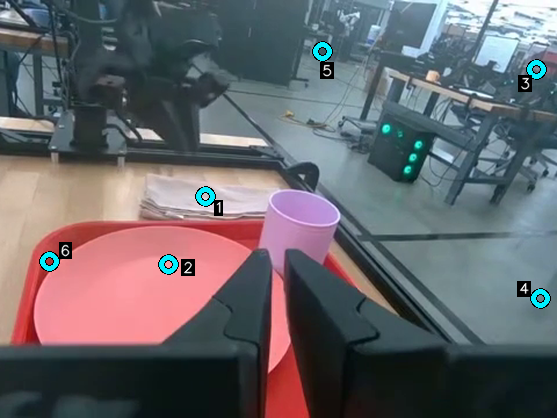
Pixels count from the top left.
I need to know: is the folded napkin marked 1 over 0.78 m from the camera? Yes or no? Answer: no
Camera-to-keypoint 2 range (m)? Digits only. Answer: 0.43
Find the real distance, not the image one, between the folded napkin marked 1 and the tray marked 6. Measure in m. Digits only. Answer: 0.26
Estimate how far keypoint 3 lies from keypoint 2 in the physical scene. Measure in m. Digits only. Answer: 4.01
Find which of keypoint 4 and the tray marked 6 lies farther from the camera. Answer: keypoint 4
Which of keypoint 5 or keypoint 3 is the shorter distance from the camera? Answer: keypoint 3
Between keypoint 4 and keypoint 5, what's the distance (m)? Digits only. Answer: 4.10
